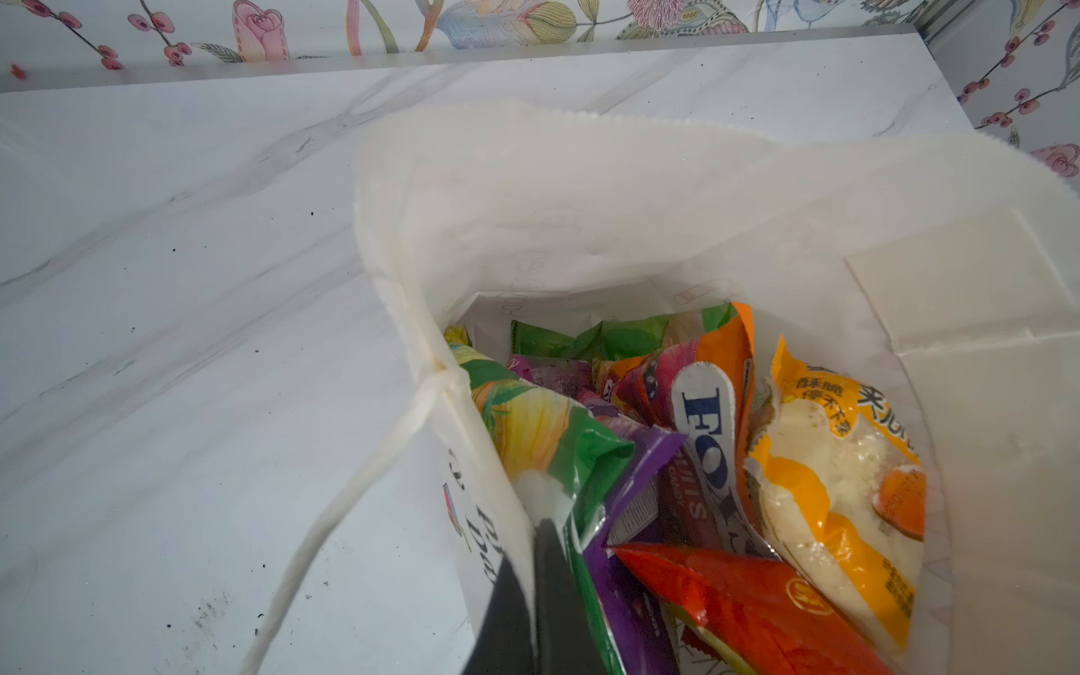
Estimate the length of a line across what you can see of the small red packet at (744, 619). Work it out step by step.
Real size ≈ 3.5 cm
Edges: (716, 649), (793, 568)
Apparent size = √((793 − 716)² + (649 − 568)²) = 112 px
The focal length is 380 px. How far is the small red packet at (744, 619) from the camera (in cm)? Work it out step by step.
Depth = focal length × real size ÷ apparent size = 380 × 3.5 ÷ 112 = 11.9 cm
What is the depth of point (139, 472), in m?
0.279
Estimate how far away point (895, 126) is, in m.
0.492
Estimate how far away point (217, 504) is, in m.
0.280
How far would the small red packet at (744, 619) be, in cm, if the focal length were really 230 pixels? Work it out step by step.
Depth = focal length × real size ÷ apparent size = 230 × 3.5 ÷ 112 = 7.2 cm
